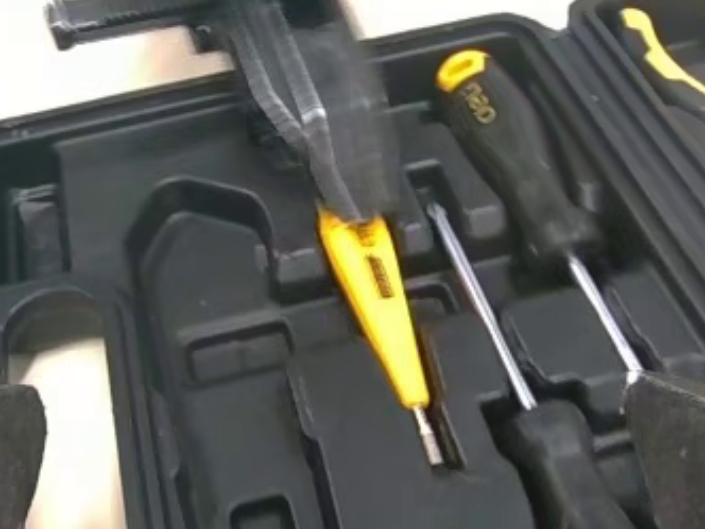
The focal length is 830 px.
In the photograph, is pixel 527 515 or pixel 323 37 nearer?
pixel 527 515

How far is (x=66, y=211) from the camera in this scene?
0.765 feet

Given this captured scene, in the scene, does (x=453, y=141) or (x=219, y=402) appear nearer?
(x=219, y=402)

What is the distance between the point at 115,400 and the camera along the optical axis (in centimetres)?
18.9

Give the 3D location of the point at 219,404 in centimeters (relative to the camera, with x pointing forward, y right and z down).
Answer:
(20.2, -3.3, 3.5)

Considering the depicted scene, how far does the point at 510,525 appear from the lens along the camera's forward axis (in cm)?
17.7

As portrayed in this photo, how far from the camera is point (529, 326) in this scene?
20.8cm

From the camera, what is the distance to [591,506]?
176 mm

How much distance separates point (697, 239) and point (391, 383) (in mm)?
86

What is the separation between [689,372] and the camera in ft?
0.655

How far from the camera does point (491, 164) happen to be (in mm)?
241

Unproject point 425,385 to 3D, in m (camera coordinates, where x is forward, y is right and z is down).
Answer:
(0.199, 0.017, 0.029)

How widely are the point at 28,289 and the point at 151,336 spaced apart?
34mm

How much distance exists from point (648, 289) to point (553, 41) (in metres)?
0.094

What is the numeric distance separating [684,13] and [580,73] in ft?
0.168

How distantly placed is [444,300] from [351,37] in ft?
0.242

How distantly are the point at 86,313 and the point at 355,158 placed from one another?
3.24 inches

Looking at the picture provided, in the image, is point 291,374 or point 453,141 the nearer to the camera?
point 291,374

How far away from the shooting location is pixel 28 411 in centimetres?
9.3

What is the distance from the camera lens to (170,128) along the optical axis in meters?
0.256

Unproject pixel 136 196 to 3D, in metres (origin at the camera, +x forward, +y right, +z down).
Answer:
(0.239, -0.063, -0.020)
